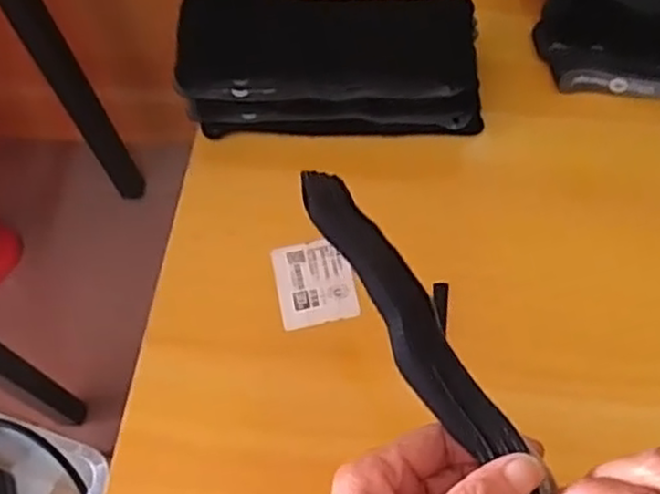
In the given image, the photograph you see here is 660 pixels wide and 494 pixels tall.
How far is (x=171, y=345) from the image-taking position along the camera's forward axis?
0.449m

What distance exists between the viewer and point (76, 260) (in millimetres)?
1081

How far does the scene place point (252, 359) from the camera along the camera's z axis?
0.447 meters

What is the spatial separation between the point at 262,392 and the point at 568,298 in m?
0.205

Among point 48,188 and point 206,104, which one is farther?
point 48,188

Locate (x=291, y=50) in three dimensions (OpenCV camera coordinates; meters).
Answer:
(-0.026, -0.136, 0.515)

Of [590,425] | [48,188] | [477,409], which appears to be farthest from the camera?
[48,188]

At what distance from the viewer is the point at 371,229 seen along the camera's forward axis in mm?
345

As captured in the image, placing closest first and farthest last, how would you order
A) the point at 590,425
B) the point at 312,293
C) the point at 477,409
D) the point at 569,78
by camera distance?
the point at 477,409, the point at 590,425, the point at 312,293, the point at 569,78

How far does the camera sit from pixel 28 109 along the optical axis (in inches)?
44.01

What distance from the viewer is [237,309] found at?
0.461 m

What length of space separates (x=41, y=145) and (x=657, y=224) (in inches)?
38.08

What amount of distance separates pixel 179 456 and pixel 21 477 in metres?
0.296

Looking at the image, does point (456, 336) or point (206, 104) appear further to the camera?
point (206, 104)

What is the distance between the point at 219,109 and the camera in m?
0.524

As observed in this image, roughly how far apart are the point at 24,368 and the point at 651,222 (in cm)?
63.2

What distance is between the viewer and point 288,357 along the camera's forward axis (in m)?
0.448

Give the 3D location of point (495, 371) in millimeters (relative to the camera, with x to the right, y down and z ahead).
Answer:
(102, 77, 437)

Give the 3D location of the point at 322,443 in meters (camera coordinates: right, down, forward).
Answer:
(-0.004, 0.119, 0.432)

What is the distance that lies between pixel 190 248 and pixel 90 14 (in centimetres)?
53.9

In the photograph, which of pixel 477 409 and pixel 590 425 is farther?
pixel 590 425

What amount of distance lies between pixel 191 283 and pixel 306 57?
0.579 feet

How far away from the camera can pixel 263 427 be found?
431 millimetres
